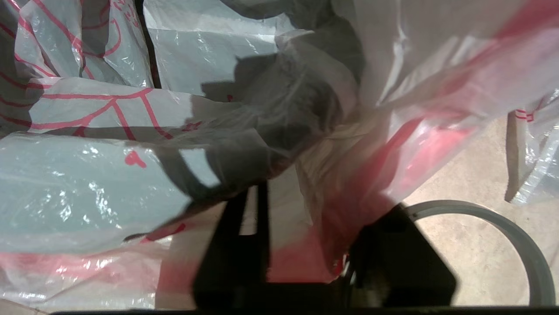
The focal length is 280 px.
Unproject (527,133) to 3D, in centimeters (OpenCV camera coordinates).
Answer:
(28.7, -2.8, 32.4)

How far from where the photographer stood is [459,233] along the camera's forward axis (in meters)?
0.351

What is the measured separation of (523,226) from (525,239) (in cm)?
1.6

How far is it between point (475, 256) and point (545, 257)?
0.089 meters

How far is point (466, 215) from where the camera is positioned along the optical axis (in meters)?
0.351

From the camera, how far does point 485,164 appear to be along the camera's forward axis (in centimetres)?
34.8

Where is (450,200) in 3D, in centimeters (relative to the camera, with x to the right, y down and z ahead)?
(21.2, 5.2, 35.0)

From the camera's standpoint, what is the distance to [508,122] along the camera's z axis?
0.344 meters

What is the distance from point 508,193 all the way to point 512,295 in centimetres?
13.2

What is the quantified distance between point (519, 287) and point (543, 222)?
0.087 meters

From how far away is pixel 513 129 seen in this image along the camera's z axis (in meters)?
0.338

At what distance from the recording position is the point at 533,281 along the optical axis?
354 mm

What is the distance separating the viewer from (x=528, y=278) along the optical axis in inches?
13.95

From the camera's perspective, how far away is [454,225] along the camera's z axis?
13.82 inches
